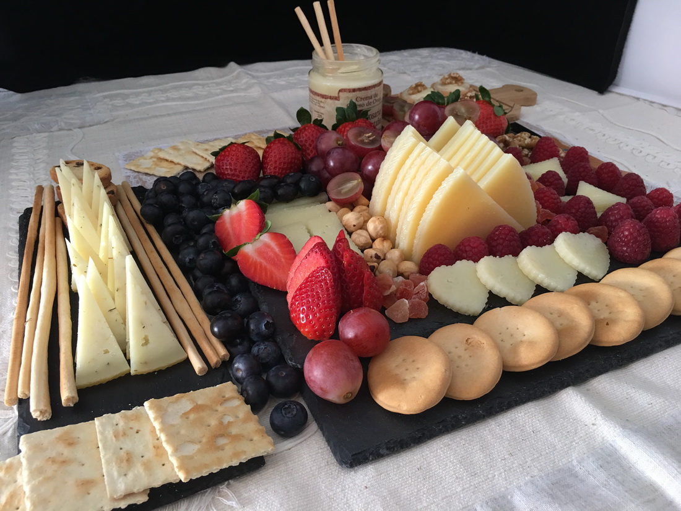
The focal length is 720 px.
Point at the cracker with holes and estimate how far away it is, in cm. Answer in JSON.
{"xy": [208, 429], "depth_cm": 33.8}
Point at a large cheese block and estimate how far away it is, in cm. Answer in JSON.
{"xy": [457, 215], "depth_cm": 44.5}
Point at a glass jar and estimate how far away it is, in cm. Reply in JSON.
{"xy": [347, 83], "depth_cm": 58.8}
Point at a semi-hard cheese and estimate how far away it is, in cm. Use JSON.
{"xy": [147, 327], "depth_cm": 37.9}
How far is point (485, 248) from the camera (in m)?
0.44
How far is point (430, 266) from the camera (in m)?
0.44
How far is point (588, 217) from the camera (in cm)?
47.7
